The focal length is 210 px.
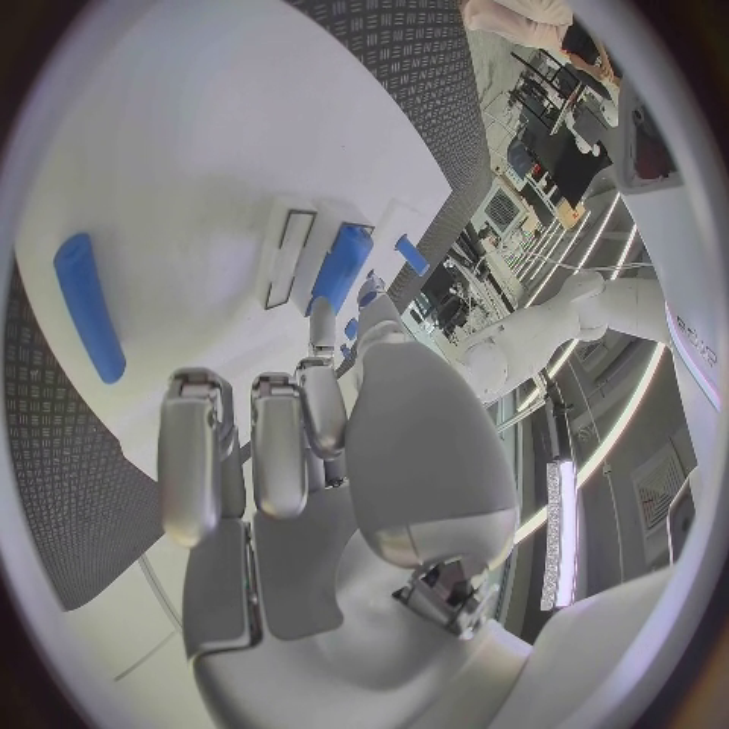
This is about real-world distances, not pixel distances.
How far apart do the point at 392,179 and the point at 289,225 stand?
0.103m

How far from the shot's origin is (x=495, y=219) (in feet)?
6.687

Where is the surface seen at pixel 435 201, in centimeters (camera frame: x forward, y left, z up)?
(23.0, -10.3, 17.4)

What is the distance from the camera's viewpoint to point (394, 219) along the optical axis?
0.188m

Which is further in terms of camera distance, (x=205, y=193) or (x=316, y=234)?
(x=316, y=234)

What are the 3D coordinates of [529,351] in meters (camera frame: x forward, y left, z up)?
(0.315, -0.332, 0.018)

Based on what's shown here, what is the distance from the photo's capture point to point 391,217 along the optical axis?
18.3 cm

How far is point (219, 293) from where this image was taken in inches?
3.89

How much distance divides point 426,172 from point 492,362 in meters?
0.293

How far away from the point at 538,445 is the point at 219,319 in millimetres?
2871

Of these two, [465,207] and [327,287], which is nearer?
[327,287]

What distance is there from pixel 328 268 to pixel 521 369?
0.393 metres

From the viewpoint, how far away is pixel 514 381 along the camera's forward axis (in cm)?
33.1

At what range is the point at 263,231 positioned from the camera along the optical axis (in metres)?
0.096

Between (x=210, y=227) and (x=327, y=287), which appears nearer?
(x=210, y=227)

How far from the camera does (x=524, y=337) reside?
0.319 meters

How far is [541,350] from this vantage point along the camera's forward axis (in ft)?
1.003

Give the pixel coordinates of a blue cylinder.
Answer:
[88, 304]
